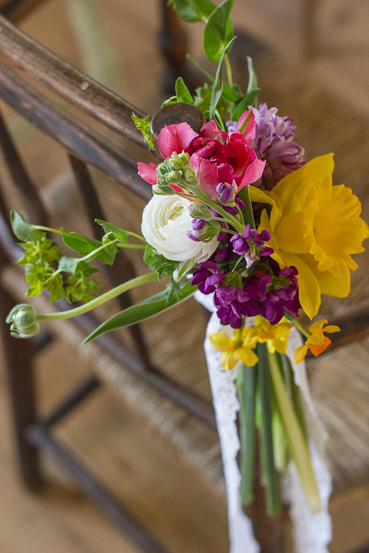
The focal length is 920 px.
To grasp the long green stem seen at (267, 431), the gripper must open about 0.008 meters.
To grasp the green euphorbia sprig seen at (66, 267), the gripper must open about 0.050 meters.
Lengthwise, the pink flower seen at (212, 154) comes in at around 0.074 meters.
The purple stock flower seen at (249, 292) and the pink flower seen at (212, 154) are 0.085 meters apart.
Of the purple stock flower seen at (249, 292) and the long green stem seen at (267, 431), the one with the larger depth is the long green stem.
